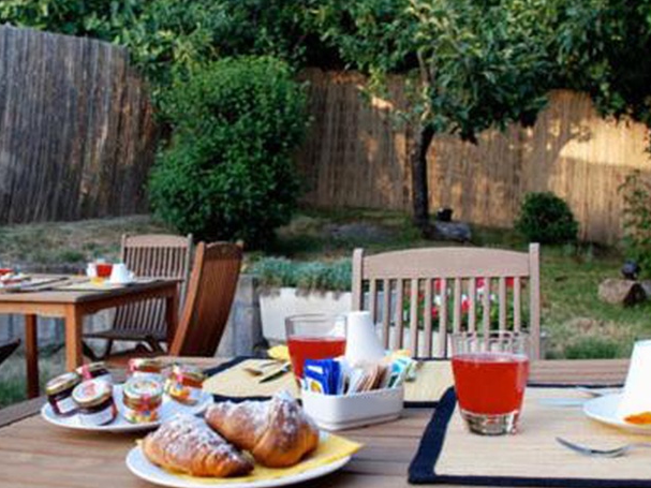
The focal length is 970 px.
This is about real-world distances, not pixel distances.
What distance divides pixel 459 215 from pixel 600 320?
15.3 feet

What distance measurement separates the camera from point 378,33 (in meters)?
8.58

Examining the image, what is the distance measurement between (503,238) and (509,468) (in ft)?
28.3

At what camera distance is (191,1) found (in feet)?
30.3

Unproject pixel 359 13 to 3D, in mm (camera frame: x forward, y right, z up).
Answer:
(8334, 295, 1981)

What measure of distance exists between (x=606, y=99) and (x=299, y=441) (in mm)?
6273

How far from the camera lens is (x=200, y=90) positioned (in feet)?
24.0

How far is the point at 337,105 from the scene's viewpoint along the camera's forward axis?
1098 centimetres

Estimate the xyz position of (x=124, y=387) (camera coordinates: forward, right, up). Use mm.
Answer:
(1416, -292, -209)

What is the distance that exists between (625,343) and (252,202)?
275 cm

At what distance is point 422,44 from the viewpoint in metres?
7.37

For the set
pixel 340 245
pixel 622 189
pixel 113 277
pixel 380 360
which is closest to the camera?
pixel 380 360

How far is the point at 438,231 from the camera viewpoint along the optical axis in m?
9.06

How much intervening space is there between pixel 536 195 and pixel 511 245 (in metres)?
0.85

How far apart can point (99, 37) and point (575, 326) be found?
5.65 m

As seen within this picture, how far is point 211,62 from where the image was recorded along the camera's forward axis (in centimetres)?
849

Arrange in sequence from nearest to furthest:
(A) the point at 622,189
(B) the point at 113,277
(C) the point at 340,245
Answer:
(B) the point at 113,277
(C) the point at 340,245
(A) the point at 622,189

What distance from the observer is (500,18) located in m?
7.17

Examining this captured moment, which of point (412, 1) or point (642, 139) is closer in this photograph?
point (412, 1)

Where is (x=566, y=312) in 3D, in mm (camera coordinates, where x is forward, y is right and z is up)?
(6478, 1609, -458)

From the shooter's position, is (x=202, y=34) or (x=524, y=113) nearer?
(x=524, y=113)

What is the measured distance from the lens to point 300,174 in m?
11.1

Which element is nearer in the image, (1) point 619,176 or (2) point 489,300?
(2) point 489,300
